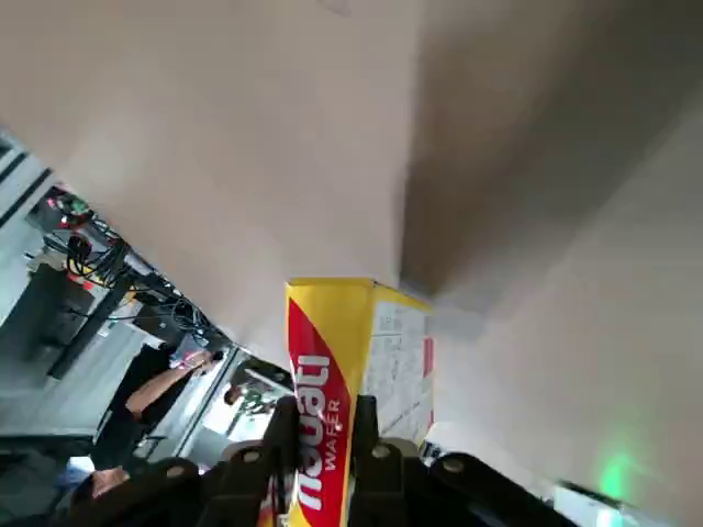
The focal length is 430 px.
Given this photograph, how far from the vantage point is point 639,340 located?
0.241 m

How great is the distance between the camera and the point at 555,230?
190mm

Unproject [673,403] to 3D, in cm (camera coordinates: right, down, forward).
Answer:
(22.3, 9.6, 29.3)

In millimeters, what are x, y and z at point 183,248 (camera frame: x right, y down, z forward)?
(-226, -22, 567)

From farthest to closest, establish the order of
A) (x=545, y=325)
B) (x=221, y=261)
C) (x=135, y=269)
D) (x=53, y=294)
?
1. (x=53, y=294)
2. (x=135, y=269)
3. (x=221, y=261)
4. (x=545, y=325)

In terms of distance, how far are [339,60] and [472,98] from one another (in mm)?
52

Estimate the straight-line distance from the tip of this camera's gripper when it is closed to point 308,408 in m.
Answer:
0.023

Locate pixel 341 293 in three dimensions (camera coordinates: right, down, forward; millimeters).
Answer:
(-4, 9, 138)

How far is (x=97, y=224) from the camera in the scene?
2.364 feet

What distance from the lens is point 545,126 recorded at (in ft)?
0.478

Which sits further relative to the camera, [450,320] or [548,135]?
[450,320]

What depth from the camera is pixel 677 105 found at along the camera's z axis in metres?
0.120

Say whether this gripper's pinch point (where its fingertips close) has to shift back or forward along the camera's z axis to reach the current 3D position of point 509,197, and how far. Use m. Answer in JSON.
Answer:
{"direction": "forward", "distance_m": 0.030}

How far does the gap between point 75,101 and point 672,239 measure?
37.2cm

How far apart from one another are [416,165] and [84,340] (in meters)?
1.243

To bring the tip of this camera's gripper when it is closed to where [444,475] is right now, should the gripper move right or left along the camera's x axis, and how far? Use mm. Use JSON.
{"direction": "right", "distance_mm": 30}

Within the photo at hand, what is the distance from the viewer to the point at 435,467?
10.3cm

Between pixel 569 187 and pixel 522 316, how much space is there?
0.138 metres

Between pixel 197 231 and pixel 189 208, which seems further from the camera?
pixel 197 231

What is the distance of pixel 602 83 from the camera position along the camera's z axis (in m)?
0.124

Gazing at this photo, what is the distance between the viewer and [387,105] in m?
0.171

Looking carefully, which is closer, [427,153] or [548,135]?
[548,135]

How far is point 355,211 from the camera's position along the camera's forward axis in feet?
0.857

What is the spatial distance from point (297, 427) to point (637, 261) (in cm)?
15.9

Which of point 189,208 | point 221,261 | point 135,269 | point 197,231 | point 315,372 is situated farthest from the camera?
point 135,269

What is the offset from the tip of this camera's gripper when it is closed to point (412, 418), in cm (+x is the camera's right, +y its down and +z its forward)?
(4.4, 3.8, 10.0)

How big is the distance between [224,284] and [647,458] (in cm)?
58.0
